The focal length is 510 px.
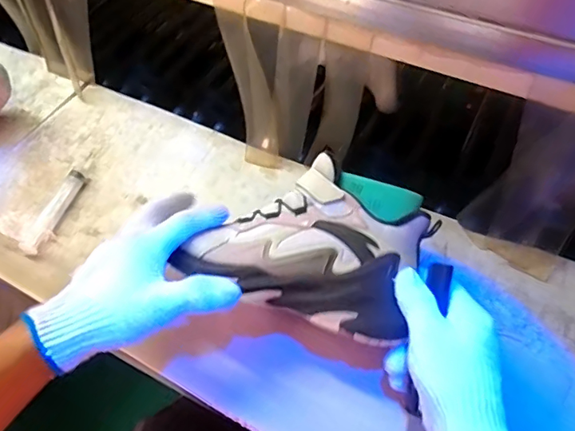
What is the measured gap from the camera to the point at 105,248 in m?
0.448

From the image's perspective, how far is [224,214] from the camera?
0.498 metres

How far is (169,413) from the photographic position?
0.664 metres

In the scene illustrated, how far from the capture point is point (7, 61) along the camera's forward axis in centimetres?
82.7

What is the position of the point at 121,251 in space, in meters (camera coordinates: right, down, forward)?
(-0.141, 0.031, 0.438)

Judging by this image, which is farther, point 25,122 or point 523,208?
point 25,122

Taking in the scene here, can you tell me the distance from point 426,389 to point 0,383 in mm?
316

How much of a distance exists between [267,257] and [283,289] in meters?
0.032

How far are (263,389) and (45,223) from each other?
0.318 meters

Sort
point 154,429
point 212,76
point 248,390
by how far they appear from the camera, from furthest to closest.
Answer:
point 212,76 > point 154,429 > point 248,390

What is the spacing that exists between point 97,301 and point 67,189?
0.271m

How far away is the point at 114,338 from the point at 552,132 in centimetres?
40.5

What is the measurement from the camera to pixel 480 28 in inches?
16.57

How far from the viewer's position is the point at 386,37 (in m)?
0.464

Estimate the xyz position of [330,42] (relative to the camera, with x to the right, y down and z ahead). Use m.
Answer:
(0.043, -0.174, 0.504)

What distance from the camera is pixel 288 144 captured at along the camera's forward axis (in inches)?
25.46

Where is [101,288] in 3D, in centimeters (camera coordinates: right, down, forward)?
(-14.8, 5.8, 41.4)

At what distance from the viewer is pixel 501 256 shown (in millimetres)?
560

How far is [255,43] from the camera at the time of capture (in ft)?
1.813

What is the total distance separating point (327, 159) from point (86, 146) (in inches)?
14.58

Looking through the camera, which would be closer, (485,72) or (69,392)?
(485,72)

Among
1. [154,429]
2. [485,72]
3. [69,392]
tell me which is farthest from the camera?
[69,392]
